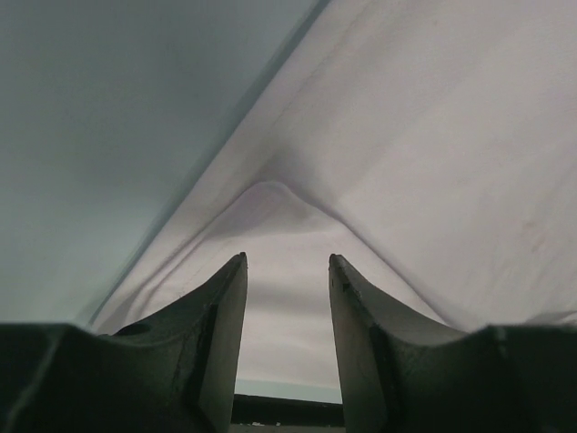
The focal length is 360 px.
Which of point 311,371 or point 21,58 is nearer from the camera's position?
point 21,58

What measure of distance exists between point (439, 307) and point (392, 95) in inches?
7.44

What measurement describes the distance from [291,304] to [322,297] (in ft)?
0.065

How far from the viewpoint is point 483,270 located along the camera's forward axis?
251mm

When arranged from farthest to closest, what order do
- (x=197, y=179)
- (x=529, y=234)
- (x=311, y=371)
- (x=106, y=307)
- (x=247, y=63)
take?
(x=311, y=371) > (x=529, y=234) > (x=106, y=307) > (x=197, y=179) > (x=247, y=63)

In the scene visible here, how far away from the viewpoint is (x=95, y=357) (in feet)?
0.135

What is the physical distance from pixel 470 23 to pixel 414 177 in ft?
0.221

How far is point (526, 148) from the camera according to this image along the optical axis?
0.183 m

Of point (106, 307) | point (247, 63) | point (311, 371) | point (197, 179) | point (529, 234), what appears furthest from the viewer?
point (311, 371)

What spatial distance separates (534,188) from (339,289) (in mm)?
160

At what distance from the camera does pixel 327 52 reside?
12.1 centimetres

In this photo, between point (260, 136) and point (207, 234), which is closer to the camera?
point (260, 136)

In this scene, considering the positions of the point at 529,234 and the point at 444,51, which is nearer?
the point at 444,51

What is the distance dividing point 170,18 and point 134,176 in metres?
0.056

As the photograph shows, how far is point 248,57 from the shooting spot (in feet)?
0.379

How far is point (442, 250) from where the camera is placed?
220 millimetres

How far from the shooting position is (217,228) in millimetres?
157

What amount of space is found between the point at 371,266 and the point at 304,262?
0.152 feet

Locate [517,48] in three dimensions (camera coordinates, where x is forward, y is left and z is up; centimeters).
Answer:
(14.2, -9.3, 6.8)

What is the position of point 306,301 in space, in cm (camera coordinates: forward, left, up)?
(21.1, -1.1, -5.1)

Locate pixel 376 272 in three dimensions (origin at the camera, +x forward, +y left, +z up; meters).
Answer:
(0.214, -0.053, -0.034)

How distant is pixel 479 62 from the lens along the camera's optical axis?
0.464ft

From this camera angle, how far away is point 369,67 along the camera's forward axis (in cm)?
12.9
